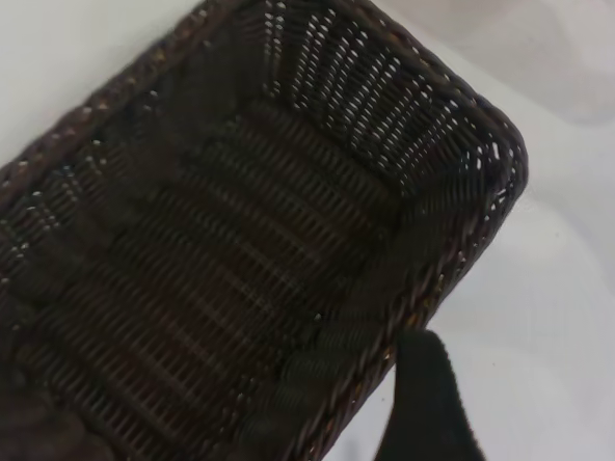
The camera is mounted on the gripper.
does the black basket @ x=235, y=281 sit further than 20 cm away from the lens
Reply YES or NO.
YES

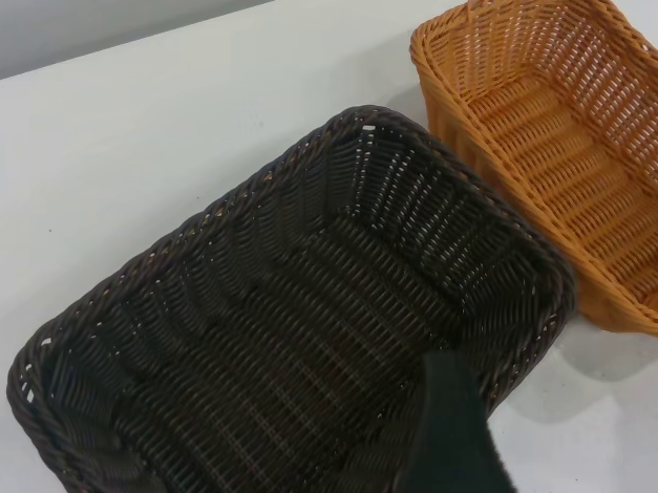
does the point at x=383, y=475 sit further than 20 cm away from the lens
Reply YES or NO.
YES

